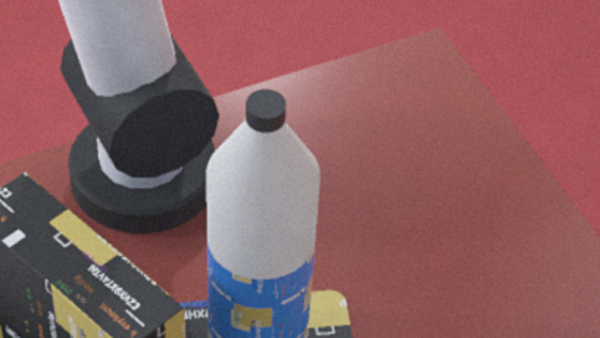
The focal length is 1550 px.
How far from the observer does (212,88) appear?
2.513 metres

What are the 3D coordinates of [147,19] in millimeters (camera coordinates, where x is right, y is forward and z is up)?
(-127, 1299, 125)

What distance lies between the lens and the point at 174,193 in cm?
144.8

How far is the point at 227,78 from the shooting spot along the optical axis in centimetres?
253.0

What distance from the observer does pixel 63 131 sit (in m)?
2.438

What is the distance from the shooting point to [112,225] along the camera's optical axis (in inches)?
57.16

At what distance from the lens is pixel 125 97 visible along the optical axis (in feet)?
4.416

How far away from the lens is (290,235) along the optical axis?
1.202 metres

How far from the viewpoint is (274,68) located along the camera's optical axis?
2.550m

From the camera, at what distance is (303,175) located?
3.877 ft
